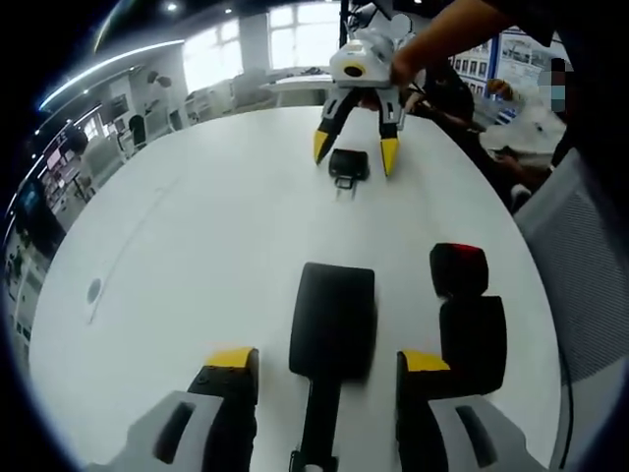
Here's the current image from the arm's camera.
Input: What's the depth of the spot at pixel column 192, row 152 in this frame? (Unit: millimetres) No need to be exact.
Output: 376
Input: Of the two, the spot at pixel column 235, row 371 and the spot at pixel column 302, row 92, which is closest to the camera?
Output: spot at pixel column 235, row 371
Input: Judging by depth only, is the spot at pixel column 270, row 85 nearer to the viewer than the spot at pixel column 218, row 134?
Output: Nope
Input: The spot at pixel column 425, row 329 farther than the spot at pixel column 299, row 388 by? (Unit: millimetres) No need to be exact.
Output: 22
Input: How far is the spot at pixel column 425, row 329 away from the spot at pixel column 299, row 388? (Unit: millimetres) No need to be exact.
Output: 102
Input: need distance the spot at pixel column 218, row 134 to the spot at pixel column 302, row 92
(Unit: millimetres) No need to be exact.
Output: 1882
